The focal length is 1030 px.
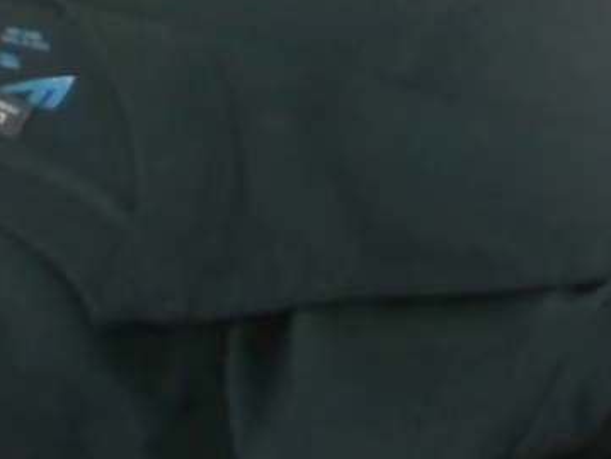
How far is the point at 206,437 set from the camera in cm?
26.7

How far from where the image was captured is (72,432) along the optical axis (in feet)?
0.91

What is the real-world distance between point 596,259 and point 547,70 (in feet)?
0.20

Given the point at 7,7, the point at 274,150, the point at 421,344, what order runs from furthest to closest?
the point at 7,7, the point at 274,150, the point at 421,344

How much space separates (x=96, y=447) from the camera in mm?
272

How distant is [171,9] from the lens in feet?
1.14

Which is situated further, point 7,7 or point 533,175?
point 7,7

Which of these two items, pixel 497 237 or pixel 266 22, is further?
pixel 266 22

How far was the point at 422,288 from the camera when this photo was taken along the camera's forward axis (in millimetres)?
272

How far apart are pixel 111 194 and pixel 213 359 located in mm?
68

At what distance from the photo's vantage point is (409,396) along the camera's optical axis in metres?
0.26

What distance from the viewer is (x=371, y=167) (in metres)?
0.29

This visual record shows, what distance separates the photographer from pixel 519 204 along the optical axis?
0.28 meters

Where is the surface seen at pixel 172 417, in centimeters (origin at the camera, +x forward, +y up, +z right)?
(27.2, -5.0, -3.5)

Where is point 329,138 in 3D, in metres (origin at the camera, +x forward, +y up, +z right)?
(0.304, 0.027, 0.007)

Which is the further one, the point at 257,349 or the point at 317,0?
the point at 317,0

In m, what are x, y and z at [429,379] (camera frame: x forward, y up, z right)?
(0.258, -0.038, 0.031)

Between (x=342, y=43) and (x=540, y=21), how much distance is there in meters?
0.06

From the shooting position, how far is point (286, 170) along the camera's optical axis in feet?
0.99

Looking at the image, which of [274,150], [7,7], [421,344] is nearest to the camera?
[421,344]

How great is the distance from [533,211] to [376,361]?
0.192 ft

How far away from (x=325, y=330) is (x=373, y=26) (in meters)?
0.10
